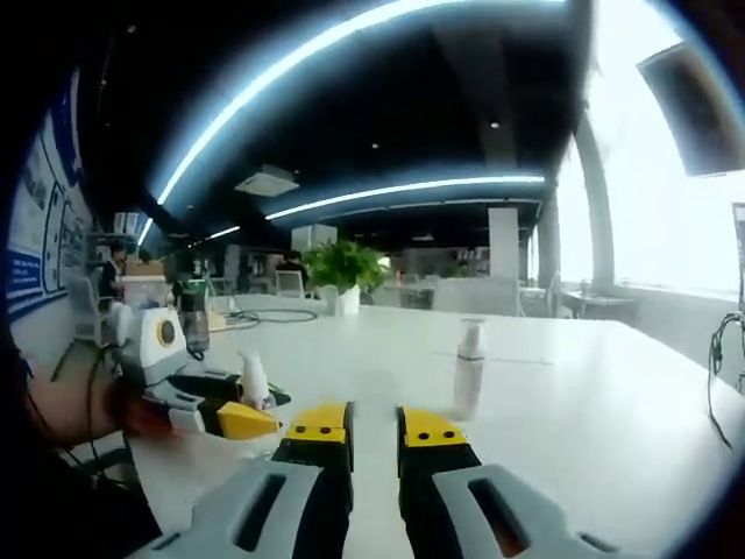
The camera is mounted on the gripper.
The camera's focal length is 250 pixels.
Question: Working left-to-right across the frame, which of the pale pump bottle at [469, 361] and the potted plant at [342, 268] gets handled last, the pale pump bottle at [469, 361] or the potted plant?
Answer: the pale pump bottle

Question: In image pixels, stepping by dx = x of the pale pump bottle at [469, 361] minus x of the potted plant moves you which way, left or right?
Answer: right

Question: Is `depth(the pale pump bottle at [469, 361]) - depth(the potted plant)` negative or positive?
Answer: negative

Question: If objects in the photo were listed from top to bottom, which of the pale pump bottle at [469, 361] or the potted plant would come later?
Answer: the pale pump bottle

